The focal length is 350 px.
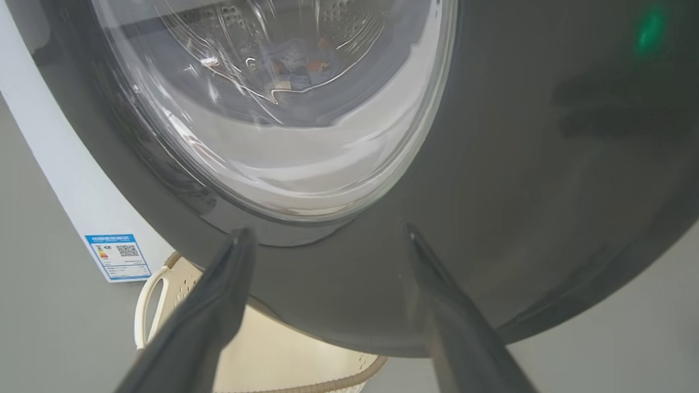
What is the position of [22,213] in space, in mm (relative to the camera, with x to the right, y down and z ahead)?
(-656, 36, 646)

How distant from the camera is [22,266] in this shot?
561mm

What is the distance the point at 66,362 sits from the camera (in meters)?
0.466

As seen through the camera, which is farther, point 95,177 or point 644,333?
point 644,333

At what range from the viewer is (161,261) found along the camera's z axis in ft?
1.712

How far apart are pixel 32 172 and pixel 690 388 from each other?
1294 millimetres

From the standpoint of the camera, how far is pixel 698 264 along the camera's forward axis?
0.730 m

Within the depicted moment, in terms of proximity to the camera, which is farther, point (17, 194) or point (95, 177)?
point (17, 194)

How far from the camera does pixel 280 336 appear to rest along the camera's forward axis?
1.747 ft

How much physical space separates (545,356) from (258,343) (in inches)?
17.18

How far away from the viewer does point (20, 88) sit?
31.9cm

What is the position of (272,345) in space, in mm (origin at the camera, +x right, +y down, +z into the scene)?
(-115, 222, 522)

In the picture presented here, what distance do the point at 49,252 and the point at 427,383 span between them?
672 mm

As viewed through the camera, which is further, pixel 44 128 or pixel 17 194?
pixel 17 194

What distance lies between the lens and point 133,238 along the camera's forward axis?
481 millimetres

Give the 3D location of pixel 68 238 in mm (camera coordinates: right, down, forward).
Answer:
(-521, 80, 611)

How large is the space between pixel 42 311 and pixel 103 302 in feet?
0.294

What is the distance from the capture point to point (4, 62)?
0.302 m

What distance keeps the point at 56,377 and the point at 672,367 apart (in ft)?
2.999

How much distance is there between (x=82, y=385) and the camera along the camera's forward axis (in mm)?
448

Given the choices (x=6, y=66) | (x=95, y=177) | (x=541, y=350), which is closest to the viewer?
(x=6, y=66)

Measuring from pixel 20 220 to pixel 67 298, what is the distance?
24.7cm

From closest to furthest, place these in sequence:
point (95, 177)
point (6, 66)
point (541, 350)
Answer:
point (6, 66) < point (95, 177) < point (541, 350)
